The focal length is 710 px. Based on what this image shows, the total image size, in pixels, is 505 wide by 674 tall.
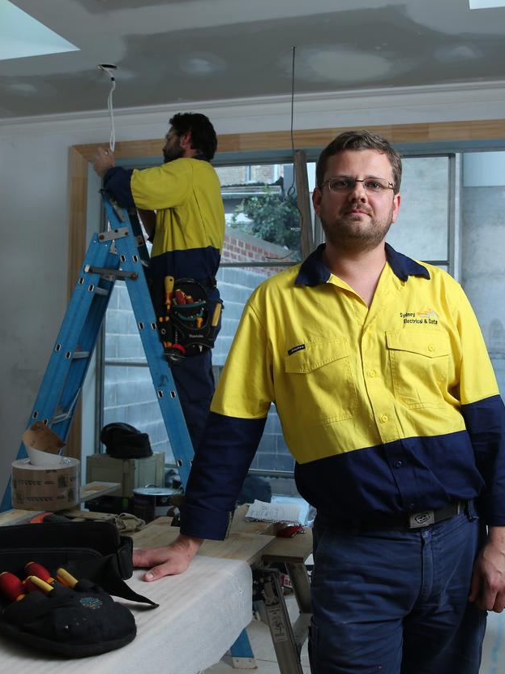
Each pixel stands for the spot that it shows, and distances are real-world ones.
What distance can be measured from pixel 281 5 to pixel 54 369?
73.5 inches

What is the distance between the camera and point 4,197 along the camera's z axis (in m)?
4.72

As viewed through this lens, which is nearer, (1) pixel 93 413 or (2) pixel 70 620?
(2) pixel 70 620

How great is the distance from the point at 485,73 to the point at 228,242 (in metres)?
1.75

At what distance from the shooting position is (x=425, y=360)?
1.50 m

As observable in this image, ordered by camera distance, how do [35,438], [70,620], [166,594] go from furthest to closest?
[35,438] > [166,594] > [70,620]

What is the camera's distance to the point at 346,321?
5.08 ft

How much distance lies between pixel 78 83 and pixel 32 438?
2.23 metres

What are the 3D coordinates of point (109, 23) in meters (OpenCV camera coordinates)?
(-0.64, -1.40, 3.17)

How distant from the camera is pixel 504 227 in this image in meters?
4.44

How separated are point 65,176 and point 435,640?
12.6ft

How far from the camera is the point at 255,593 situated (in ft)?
5.87

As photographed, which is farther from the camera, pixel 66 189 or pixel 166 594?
pixel 66 189

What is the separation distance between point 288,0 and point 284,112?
4.06 ft

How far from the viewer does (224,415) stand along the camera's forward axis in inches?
62.8

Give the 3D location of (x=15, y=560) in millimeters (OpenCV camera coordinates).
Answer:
(-460, 434, 1379)

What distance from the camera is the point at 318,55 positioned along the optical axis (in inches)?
136

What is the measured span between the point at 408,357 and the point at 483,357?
0.20m

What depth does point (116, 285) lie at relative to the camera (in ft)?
15.5

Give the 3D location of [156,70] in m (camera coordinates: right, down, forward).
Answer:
(-0.50, -1.39, 3.71)

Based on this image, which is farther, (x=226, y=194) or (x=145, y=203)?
(x=226, y=194)

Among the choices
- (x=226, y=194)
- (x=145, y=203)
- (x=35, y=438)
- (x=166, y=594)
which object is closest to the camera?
(x=166, y=594)

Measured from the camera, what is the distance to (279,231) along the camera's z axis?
4.36 metres
